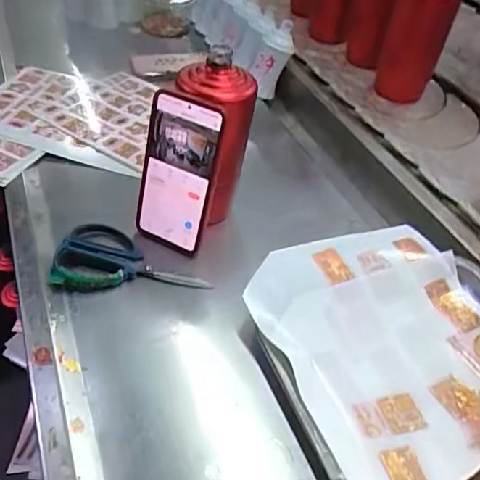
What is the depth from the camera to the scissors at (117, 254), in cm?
55.4
